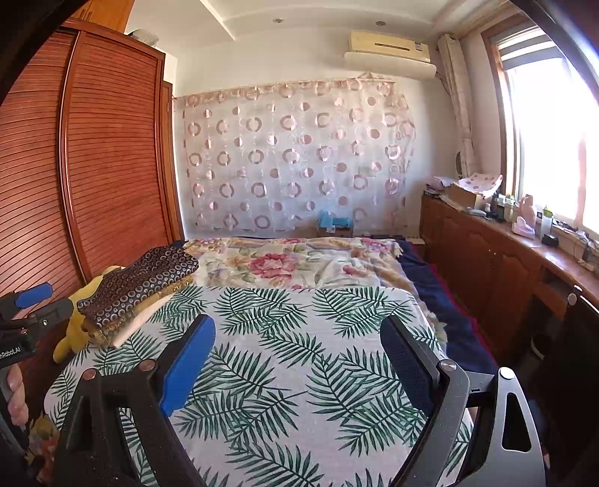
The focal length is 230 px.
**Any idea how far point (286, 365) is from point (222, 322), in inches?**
5.9 in

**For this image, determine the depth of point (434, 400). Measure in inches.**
2.5 in

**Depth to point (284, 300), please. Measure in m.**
0.461 m

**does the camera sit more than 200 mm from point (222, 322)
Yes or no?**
yes

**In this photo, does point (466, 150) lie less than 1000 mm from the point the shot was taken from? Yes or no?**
no

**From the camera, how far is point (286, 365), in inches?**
12.0 in

